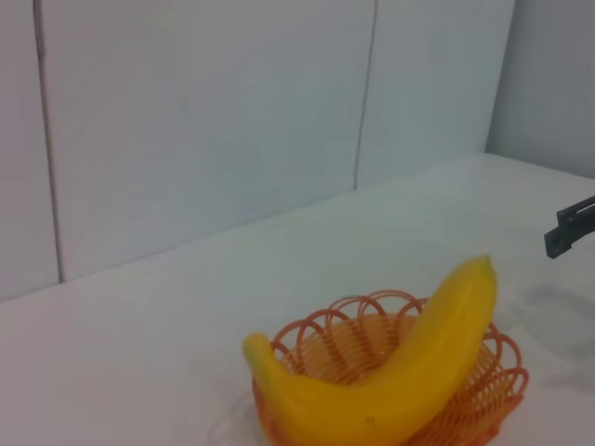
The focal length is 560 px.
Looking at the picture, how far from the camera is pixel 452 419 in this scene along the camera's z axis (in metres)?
0.334

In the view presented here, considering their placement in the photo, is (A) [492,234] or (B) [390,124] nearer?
(A) [492,234]

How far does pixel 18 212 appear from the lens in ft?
1.401

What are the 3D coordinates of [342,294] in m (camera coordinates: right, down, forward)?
(0.045, 0.059, 0.490)

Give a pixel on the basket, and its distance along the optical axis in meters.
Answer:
[492, 391], 0.339 meters

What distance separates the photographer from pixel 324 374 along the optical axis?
0.355 meters

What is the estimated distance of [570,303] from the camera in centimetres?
50.0

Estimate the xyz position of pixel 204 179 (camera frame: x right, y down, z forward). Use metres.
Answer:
(-0.084, -0.044, 0.544)

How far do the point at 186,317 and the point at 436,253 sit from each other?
10.68 inches

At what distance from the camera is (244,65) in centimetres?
52.9

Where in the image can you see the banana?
(408, 371)

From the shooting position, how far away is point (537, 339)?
1.454ft

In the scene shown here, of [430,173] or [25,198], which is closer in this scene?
[25,198]

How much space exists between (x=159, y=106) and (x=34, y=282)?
175mm

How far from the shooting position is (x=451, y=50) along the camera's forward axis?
78.4 centimetres

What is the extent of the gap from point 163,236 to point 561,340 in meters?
0.351

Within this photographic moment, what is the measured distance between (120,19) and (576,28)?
703mm

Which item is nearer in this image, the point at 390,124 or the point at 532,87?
the point at 390,124

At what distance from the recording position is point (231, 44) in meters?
0.511
